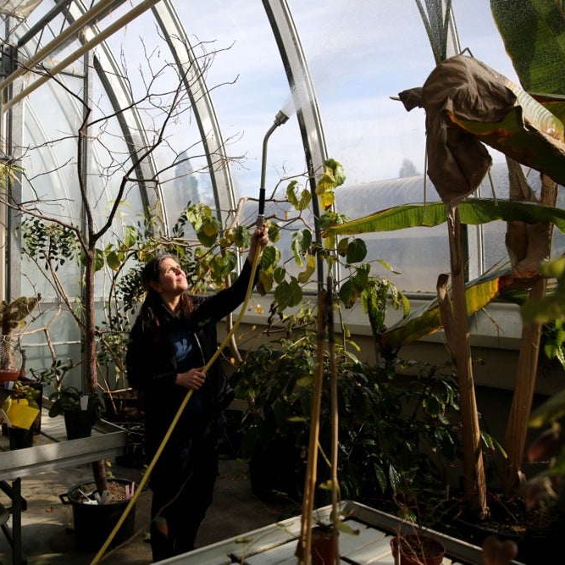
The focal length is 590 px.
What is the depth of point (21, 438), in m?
2.307
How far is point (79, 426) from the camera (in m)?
2.480
